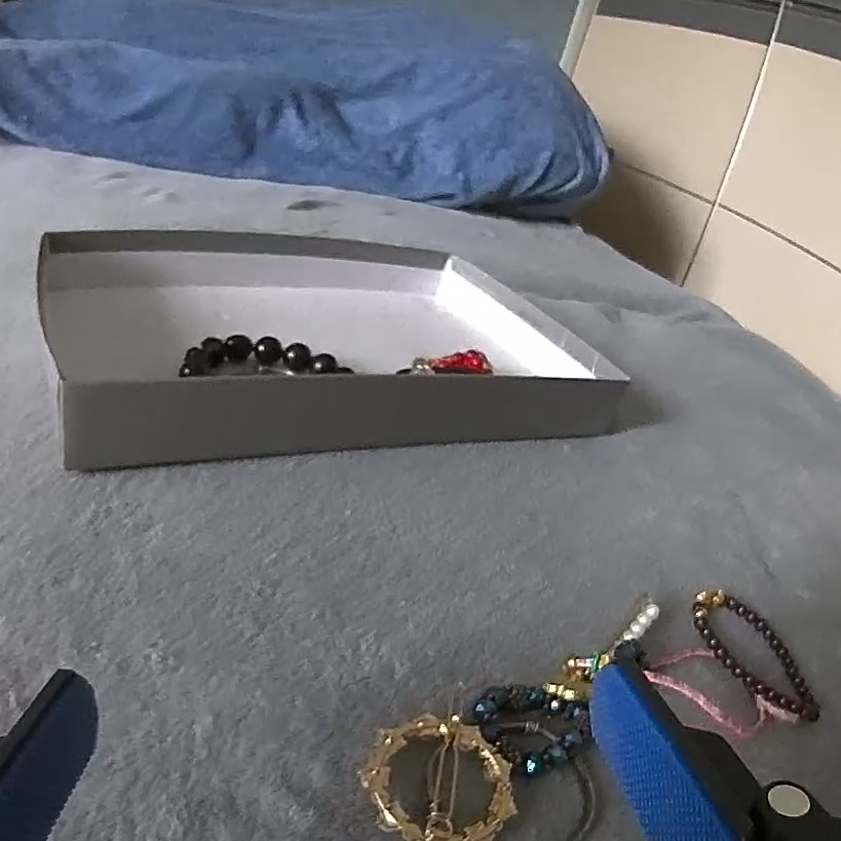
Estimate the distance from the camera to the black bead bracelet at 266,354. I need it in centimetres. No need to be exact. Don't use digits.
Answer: Thirty-one centimetres
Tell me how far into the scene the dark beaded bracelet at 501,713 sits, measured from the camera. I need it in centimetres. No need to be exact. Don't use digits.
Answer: Seventeen centimetres
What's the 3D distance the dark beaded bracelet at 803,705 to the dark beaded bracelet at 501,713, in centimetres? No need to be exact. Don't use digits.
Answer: Fourteen centimetres
